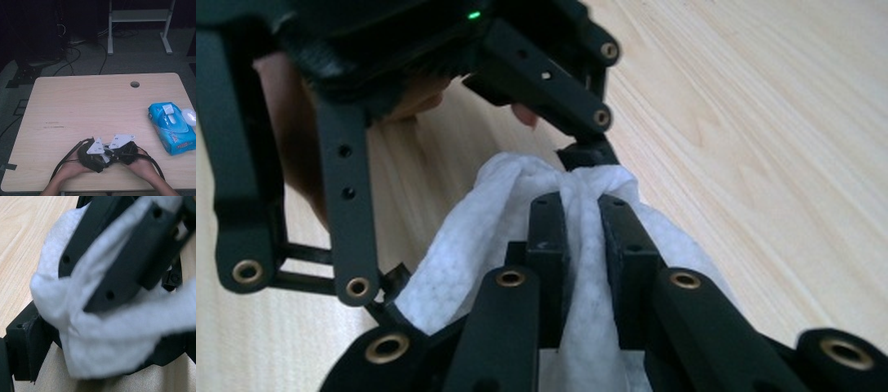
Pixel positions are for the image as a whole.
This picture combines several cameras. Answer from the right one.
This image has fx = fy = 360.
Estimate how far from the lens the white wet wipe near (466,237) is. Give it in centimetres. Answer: 7.3cm
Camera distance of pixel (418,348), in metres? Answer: 0.054m
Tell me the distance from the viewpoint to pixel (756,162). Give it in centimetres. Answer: 19.1cm
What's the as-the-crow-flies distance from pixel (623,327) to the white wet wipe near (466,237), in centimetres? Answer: 3.7cm
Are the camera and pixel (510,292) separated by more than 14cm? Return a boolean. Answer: false
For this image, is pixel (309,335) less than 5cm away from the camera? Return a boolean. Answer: false
